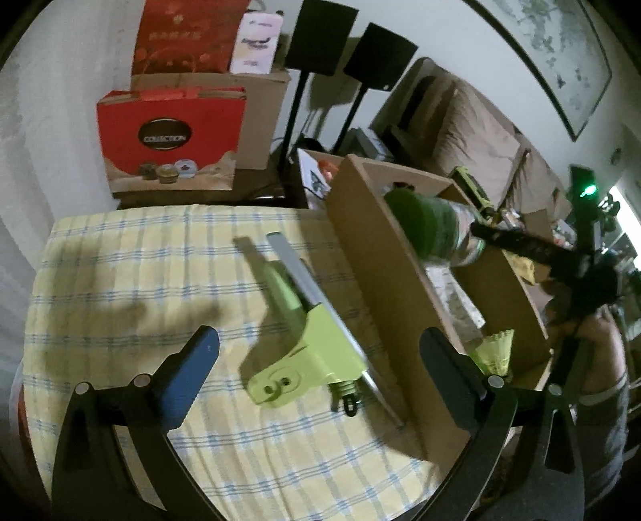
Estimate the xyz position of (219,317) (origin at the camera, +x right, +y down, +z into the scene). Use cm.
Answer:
(-9.3, 5.5, 21.5)

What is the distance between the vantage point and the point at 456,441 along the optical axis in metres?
0.15

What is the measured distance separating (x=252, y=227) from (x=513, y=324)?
0.41m

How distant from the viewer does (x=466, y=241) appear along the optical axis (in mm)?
260

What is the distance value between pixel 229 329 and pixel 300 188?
44.0 cm

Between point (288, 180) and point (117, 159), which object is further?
point (288, 180)

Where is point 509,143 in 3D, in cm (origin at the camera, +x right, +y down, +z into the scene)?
(89.0, -53.8, 79.8)

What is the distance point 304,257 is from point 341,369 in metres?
0.14

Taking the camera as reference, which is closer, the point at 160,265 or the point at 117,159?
the point at 160,265

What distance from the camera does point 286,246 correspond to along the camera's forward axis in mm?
234

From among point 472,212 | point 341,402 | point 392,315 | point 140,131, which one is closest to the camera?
point 341,402

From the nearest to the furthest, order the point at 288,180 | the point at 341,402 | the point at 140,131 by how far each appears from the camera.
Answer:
the point at 341,402 → the point at 140,131 → the point at 288,180

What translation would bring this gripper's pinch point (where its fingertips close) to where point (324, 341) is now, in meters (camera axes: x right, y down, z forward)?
(0.005, 0.034, 0.067)

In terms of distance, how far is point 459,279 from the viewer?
1.194 ft

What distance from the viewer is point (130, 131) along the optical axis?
0.34 metres

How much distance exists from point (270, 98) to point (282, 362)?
0.53 metres

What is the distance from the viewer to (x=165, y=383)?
0.06m

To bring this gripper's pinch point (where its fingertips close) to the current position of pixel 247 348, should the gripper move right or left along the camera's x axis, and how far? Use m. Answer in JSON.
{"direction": "left", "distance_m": 0.064}

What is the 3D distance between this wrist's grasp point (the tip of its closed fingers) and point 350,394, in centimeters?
11.7

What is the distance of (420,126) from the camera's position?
0.82 m

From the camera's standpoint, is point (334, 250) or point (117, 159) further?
point (117, 159)

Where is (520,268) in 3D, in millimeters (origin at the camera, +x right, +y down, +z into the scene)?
(916, 45, 847)

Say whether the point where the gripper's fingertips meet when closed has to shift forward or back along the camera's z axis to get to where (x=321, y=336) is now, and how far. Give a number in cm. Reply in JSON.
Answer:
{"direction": "forward", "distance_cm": 6.8}

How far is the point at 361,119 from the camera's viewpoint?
3.123 feet

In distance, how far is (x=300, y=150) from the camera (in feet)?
2.06

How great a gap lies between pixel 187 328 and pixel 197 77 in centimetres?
49.5

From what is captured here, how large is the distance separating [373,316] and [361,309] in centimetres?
1.6
